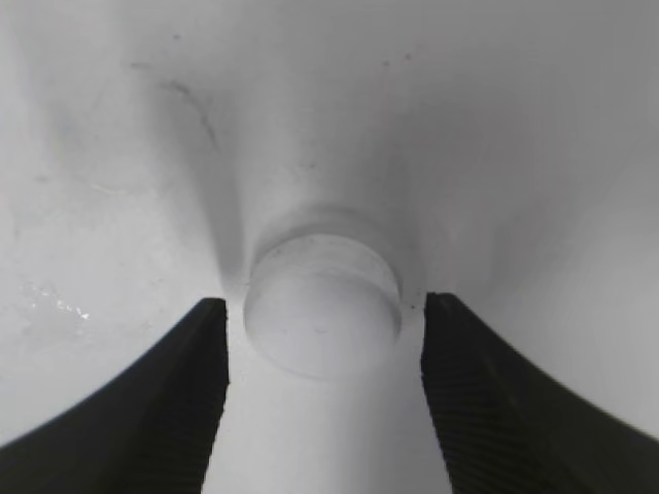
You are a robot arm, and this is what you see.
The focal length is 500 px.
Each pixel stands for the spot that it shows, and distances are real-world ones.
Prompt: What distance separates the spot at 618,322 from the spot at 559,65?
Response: 0.072 m

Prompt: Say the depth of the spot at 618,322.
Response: 0.132 m

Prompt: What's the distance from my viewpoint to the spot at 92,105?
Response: 0.108 m

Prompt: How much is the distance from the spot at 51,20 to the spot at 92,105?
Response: 0.017 m

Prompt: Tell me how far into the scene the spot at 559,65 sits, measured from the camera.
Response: 0.099 m

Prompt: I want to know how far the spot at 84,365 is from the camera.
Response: 0.150 m

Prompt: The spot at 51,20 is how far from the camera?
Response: 0.099 m

